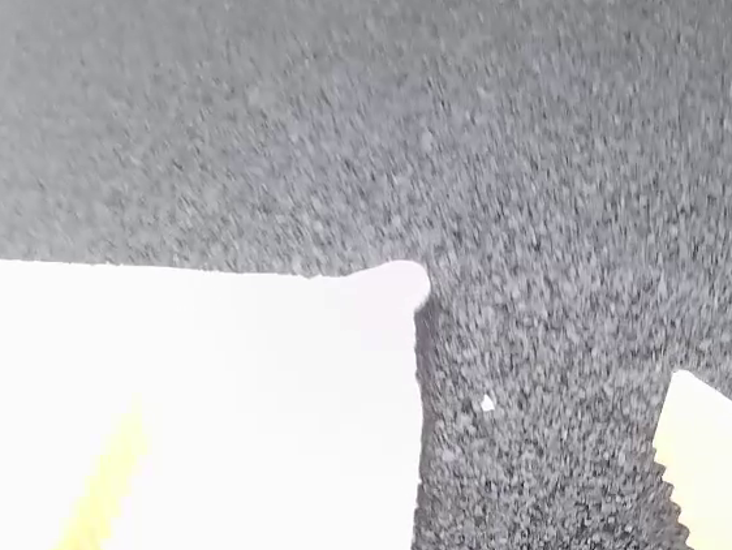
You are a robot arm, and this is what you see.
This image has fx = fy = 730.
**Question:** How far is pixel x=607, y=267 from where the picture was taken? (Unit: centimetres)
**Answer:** 15.1 cm, roughly.

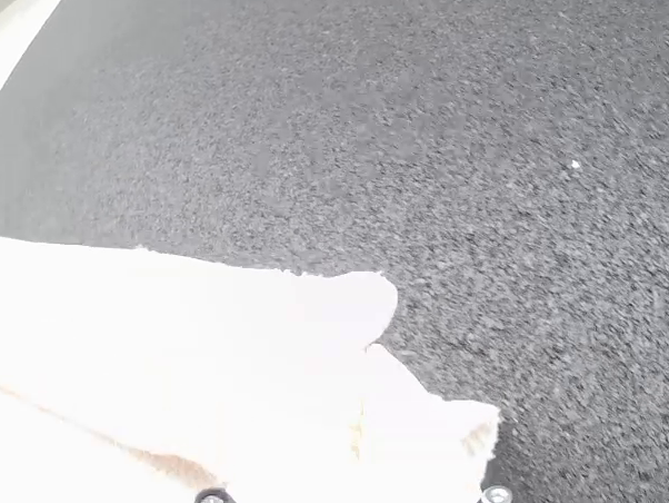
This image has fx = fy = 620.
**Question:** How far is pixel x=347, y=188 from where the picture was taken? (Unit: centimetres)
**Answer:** 25.5 cm, roughly.

